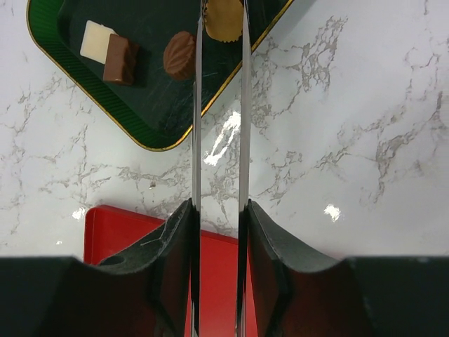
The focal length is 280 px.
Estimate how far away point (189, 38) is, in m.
0.196
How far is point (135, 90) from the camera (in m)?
0.233
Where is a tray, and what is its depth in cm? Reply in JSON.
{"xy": [151, 110], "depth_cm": 23.0}
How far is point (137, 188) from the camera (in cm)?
24.7
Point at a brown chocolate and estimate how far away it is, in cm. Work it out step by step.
Pixel: (179, 49)
Edge pixels: (179, 32), (179, 79)
Span in the image = 79 - 32 = 47 px
True span: about 3.3 cm
Depth = focal length * true span / span in the image = 280 * 3.3 / 47 = 19.7 cm
